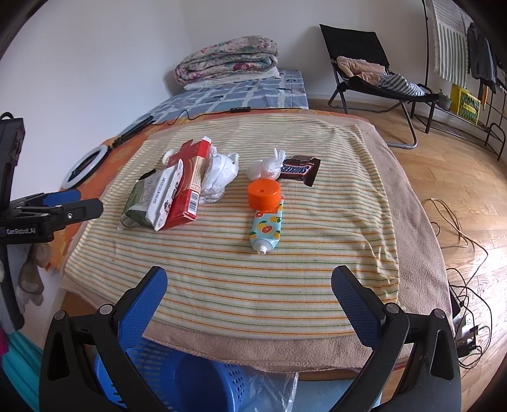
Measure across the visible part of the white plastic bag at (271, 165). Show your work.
True size ≈ 6.0 cm
Endpoints: (250, 179), (285, 157)
Size in pixels = sqrt((285 - 250)^2 + (179 - 157)^2) = 41 px
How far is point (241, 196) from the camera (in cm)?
28.9
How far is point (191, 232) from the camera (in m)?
0.257
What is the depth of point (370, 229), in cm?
21.2
